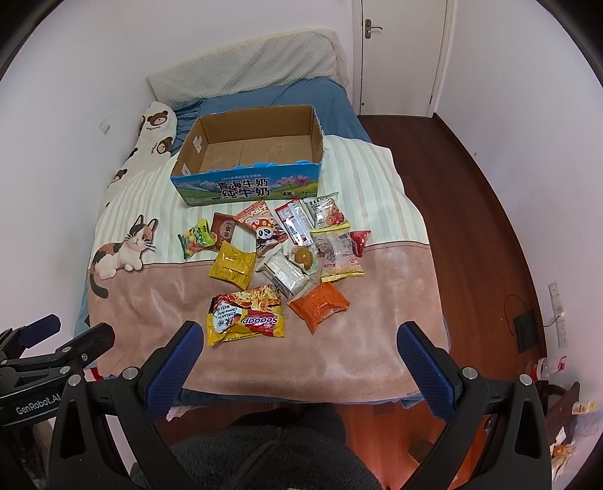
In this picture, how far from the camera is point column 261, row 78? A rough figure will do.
1.39m.
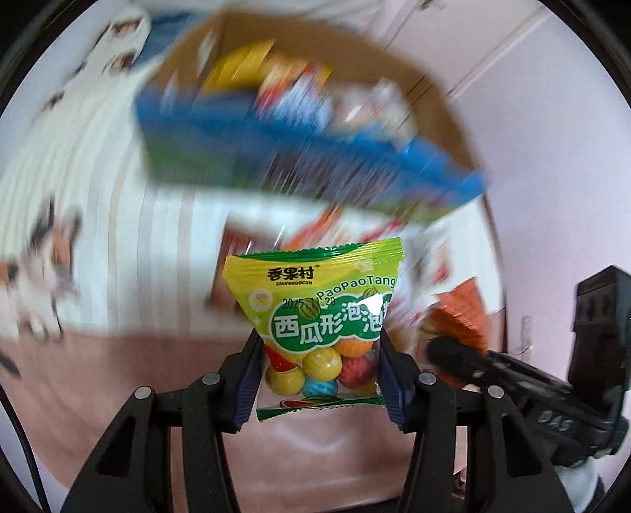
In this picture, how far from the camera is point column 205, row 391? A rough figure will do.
0.07m.
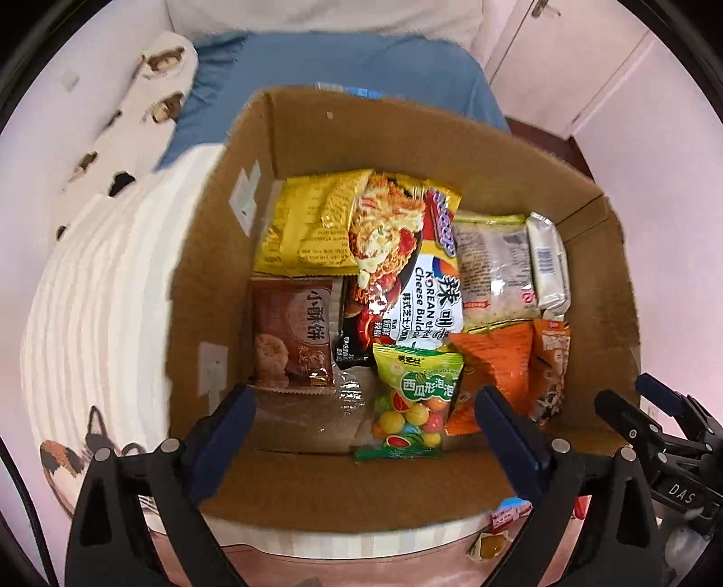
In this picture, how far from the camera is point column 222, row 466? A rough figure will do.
0.07m.
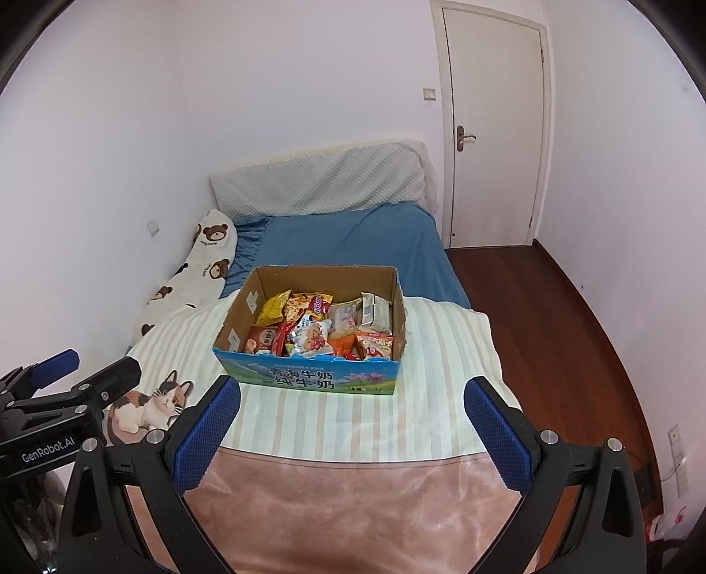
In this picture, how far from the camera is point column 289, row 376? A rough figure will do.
0.44m.
